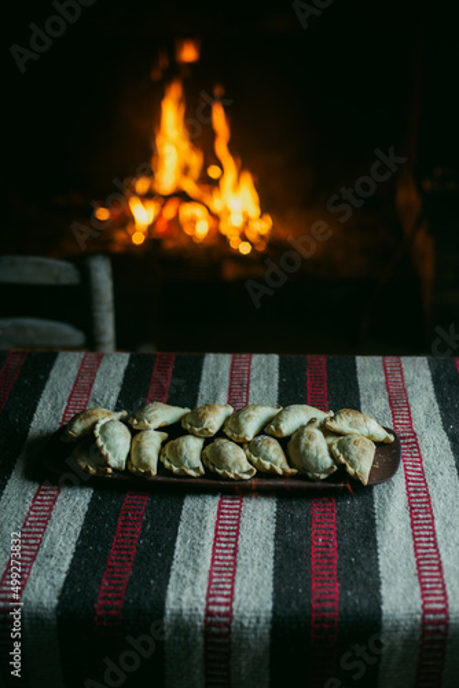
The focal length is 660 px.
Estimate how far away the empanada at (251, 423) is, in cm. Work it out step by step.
Edge pixels: (222, 431), (280, 409)
Real span: about 11.2 cm
Span in the image = sqrt((280 - 222)^2 + (431 - 409)^2) = 62 px
Depth = focal length * real span / span in the image = 660 * 11.2 / 62 = 119.2 cm
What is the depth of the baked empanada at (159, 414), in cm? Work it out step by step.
Edge pixels: (130, 425), (188, 408)
Real span: about 11.4 cm
Span in the image = sqrt((188 - 130)^2 + (425 - 408)^2) = 60 px
Depth = focal length * real span / span in the image = 660 * 11.4 / 60 = 125.4 cm
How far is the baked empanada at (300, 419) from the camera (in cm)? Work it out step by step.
Edge pixels: (274, 437), (331, 411)
Real span: about 11.4 cm
Span in the image = sqrt((331 - 274)^2 + (437 - 411)^2) = 63 px
Depth = focal length * real span / span in the image = 660 * 11.4 / 63 = 119.4 cm
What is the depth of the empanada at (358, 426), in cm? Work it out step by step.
Edge pixels: (324, 421), (393, 436)
Real span: about 12.9 cm
Span in the image = sqrt((393 - 324)^2 + (436 - 421)^2) = 71 px
Depth = focal length * real span / span in the image = 660 * 12.9 / 71 = 119.9 cm
